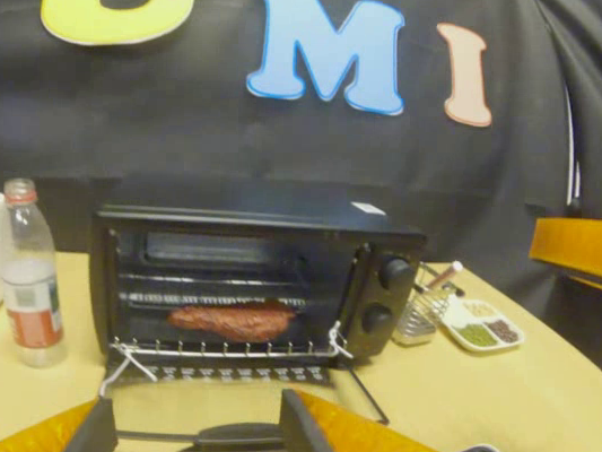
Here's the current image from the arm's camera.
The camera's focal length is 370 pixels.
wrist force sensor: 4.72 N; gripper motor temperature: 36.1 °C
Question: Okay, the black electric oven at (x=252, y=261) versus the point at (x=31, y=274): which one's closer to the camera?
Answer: Looking at the black electric oven at (x=252, y=261) and the point at (x=31, y=274), what sits nearer the lens is the point at (x=31, y=274).

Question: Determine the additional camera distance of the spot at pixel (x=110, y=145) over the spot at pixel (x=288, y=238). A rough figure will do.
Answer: The depth of the spot at pixel (x=110, y=145) exceeds that of the spot at pixel (x=288, y=238) by 236 mm.

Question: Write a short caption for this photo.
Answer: Toaster oven on a table

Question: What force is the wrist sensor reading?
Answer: 4.72 N

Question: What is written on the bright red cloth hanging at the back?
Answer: The cloth is black, not red; the visible letters include M and I.

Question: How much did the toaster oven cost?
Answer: I can't tell the oven's price from a photo.

